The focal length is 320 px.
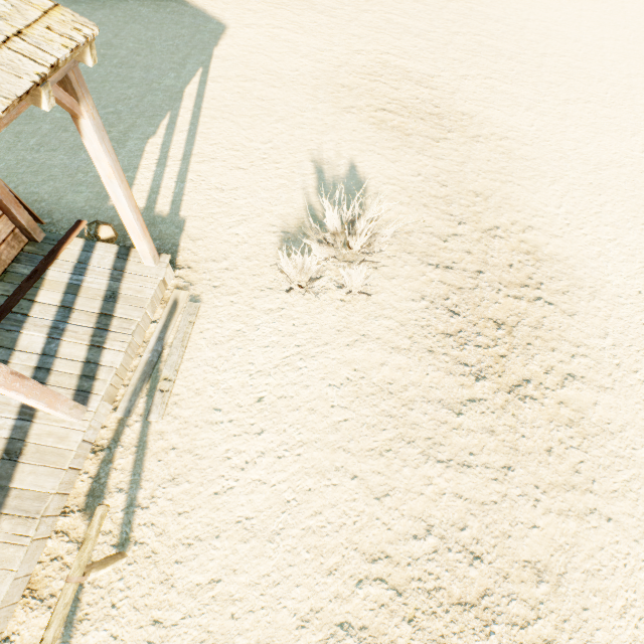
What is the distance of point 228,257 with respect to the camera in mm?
5875

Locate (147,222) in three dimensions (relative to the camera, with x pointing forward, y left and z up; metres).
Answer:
(6.00, 3.25, 1.85)

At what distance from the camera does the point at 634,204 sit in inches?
339

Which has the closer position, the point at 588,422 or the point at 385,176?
the point at 588,422

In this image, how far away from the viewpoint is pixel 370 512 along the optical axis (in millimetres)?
4188

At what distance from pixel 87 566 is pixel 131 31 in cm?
1286

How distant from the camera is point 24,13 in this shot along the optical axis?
241cm

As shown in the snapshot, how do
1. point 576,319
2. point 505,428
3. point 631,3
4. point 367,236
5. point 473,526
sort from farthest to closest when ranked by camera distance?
point 631,3 → point 576,319 → point 367,236 → point 505,428 → point 473,526

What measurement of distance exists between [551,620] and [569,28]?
22.6 m

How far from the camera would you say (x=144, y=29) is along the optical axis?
31.1 ft

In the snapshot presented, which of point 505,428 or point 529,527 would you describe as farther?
point 505,428

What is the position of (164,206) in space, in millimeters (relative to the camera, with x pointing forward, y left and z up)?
(6250, 3057, 2236)

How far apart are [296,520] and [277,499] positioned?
0.34 metres

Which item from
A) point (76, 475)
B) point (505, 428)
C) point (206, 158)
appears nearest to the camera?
point (76, 475)

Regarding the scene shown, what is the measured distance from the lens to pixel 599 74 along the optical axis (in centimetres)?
1284

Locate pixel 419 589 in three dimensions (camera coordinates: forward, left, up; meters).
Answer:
(3.87, -1.17, -3.21)

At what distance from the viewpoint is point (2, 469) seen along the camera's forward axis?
3.51 metres

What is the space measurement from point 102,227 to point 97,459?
3.52 meters

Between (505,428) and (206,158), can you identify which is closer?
(505,428)

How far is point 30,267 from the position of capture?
475 cm

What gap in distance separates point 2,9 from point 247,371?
13.5 feet

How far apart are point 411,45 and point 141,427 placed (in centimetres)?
1467

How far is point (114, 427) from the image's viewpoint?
14.0 ft
